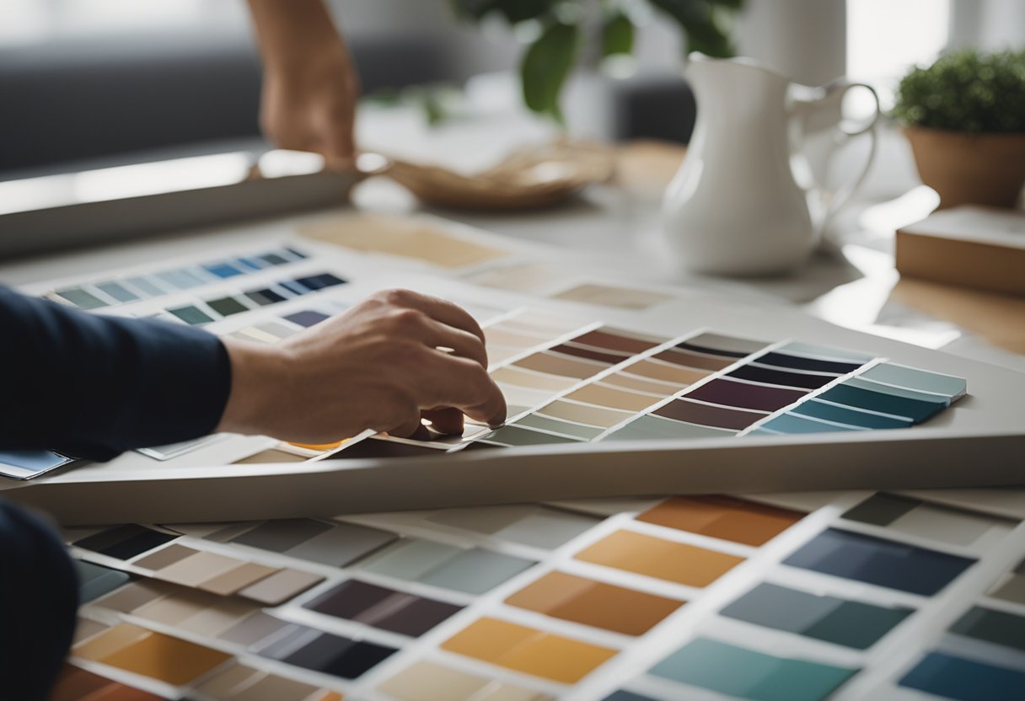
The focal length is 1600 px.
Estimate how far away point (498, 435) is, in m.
0.935
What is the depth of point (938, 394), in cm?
94.4
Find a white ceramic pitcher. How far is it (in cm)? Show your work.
Pixel: (753, 170)
Edge pixels: (732, 273), (773, 72)
Size in the image = sqrt((773 - 732)^2 + (273 - 72)^2) = 205 px
True size: about 15.6 cm
Distance from the camera = focal length * true size / size in the image = 1600 * 15.6 / 205 = 121.8 cm
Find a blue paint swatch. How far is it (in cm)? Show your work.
Pixel: (879, 560)
Edge pixels: (791, 554), (963, 571)
Size in the image = sqrt((963 - 791)^2 + (571 - 554)^2) = 173 px
True size: about 8.9 cm
Distance from the camera = focal length * true size / size in the image = 1600 * 8.9 / 173 = 82.3 cm
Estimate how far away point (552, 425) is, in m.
0.943
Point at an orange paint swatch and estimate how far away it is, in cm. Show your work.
Pixel: (593, 602)
Edge pixels: (509, 596), (675, 609)
Size in the image = sqrt((675 - 509)^2 + (609 - 596)^2) = 167 px
True size: about 8.3 cm
Distance from the camera = focal length * true size / size in the image = 1600 * 8.3 / 167 = 79.5 cm
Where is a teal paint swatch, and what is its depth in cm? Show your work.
Pixel: (817, 615)
Edge pixels: (722, 609), (903, 619)
Size in the image = sqrt((903 - 722)^2 + (619 - 609)^2) = 181 px
True size: about 8.8 cm
Distance from the camera = focal length * true size / size in the image = 1600 * 8.8 / 181 = 77.8 cm
